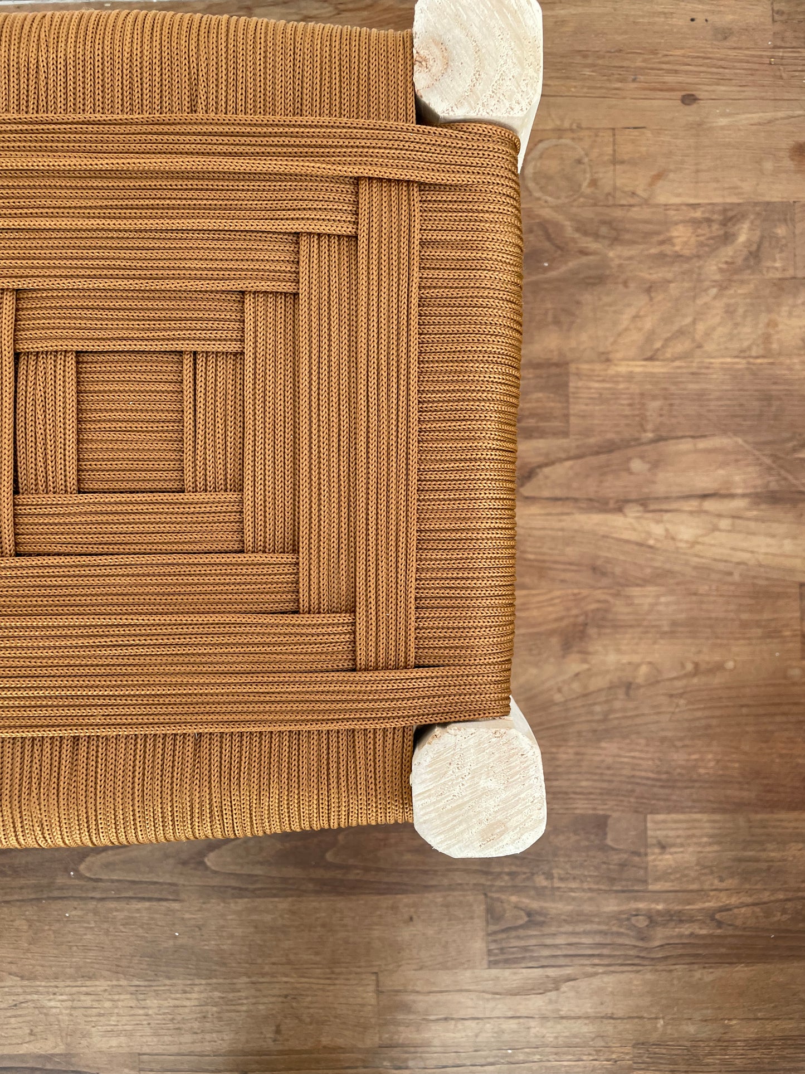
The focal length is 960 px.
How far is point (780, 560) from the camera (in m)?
0.615
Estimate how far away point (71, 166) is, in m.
0.403
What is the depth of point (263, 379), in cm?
40.9
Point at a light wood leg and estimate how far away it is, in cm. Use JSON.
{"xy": [479, 787], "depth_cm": 41.7}
